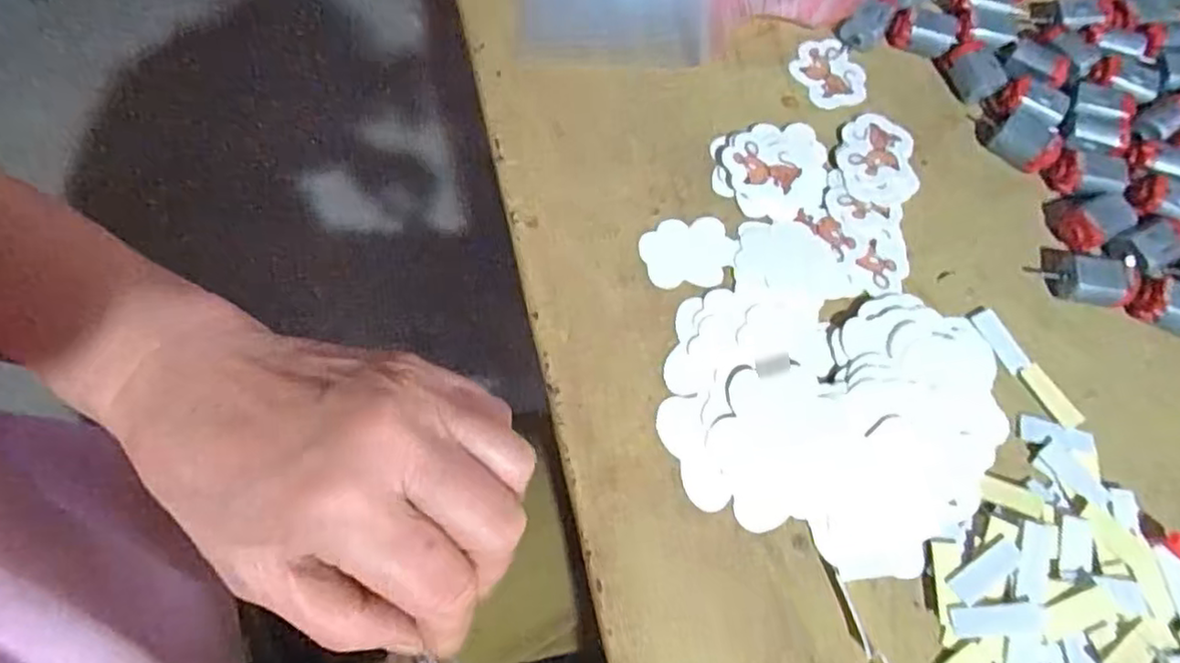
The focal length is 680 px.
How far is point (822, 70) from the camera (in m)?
0.341
